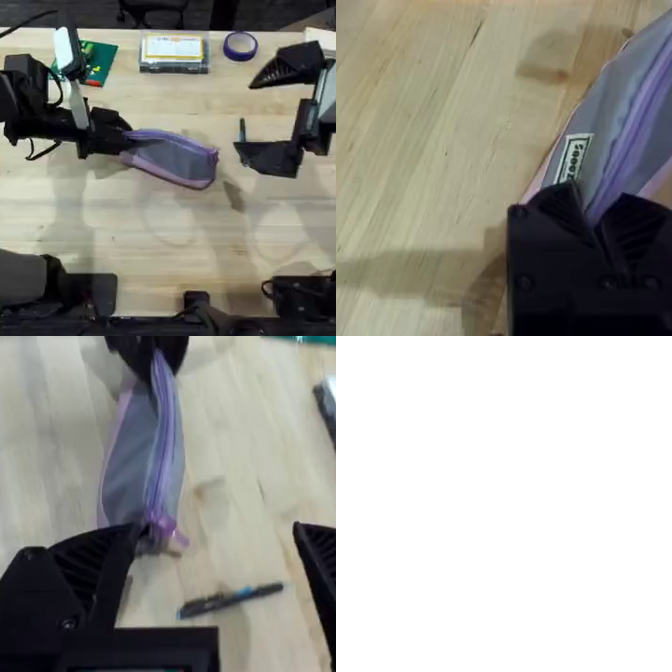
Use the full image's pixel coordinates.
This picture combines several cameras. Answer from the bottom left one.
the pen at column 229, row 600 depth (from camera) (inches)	15.0
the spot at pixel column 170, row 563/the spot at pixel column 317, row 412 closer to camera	spot at pixel column 170, row 563
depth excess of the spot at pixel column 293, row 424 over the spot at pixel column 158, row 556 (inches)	3.3
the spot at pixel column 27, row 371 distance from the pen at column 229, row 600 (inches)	13.9
